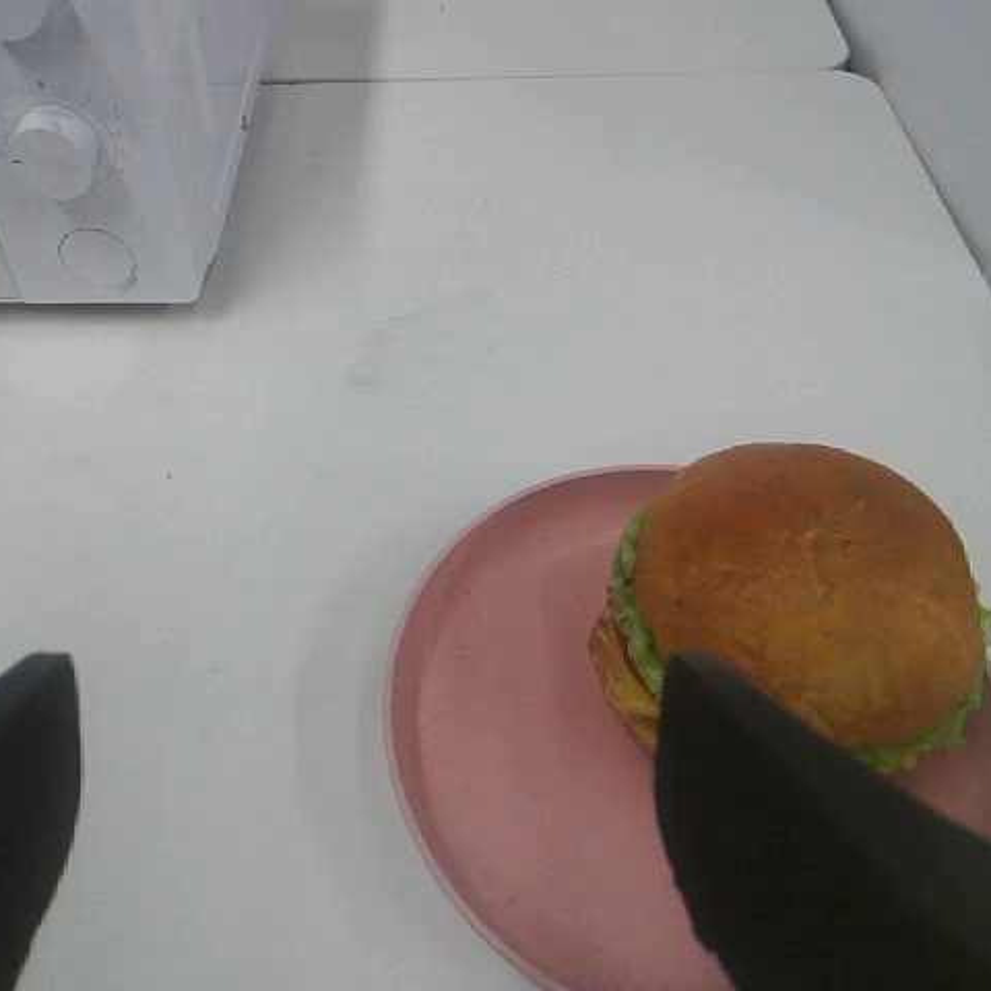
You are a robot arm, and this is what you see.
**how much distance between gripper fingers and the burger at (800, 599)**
Approx. 0.209 m

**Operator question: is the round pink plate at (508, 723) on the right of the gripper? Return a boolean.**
True

